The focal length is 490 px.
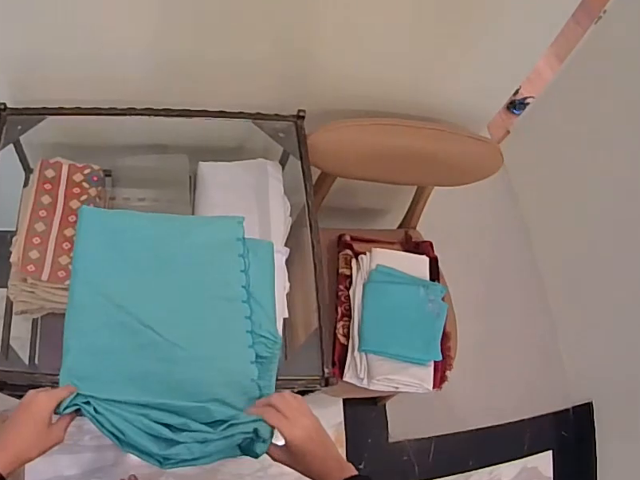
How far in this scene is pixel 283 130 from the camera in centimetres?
88.3

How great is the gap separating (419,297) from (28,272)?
0.80 m

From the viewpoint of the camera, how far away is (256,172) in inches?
38.86

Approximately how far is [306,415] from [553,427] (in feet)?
5.65

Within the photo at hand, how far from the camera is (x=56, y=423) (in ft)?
1.59

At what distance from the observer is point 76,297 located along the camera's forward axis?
631 millimetres

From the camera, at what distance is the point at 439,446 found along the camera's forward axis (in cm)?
163.6

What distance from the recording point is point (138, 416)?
53.4 centimetres

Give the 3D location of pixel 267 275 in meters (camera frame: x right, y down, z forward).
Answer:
(-0.077, 0.053, 0.725)

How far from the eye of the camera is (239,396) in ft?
2.04

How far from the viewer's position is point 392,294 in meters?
1.07

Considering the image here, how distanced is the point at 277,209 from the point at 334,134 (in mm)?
189

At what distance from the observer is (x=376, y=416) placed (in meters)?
1.58

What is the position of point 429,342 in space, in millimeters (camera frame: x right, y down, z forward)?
(244, 216, 1031)

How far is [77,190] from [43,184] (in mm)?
68

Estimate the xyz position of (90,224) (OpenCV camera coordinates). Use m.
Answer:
(-0.338, -0.023, 0.672)
